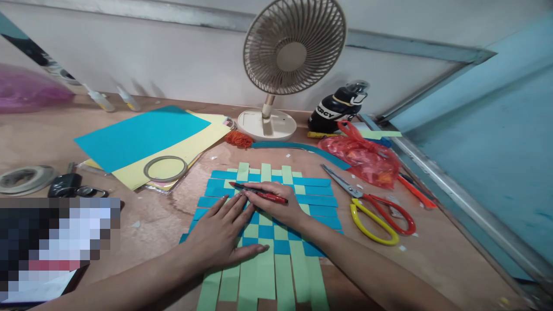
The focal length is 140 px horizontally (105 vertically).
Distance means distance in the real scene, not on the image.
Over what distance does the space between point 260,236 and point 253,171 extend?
0.172 m

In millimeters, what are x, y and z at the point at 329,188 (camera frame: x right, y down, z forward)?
(125, 107, 372)

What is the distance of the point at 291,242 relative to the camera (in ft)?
0.877

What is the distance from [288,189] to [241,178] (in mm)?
121

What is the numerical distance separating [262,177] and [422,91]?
2.168 feet

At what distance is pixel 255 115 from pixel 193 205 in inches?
14.68

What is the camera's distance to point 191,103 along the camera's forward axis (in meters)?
0.462

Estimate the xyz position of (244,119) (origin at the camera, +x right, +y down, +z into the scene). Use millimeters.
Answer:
(-101, -152, 417)

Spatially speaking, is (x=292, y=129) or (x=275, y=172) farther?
(x=292, y=129)

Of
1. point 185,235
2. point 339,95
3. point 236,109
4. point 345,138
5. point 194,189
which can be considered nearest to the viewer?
point 185,235

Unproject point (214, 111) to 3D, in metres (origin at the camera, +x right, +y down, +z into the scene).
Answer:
(-0.231, -0.216, 0.466)

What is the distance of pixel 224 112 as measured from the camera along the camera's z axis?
0.471 m

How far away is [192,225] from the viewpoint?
0.756ft

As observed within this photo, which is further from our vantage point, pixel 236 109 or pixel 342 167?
pixel 236 109

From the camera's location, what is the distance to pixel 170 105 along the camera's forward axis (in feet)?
1.413

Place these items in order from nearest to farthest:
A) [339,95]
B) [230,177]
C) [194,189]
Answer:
[194,189] → [230,177] → [339,95]

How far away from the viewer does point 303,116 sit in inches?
21.92

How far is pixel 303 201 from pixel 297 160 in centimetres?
14.1

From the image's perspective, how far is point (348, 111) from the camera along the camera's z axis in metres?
0.414

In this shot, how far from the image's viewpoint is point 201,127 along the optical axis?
1.263 ft

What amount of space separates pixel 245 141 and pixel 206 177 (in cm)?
16.3

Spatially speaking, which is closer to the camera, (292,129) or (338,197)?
(338,197)

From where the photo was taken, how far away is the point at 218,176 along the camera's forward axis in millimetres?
308
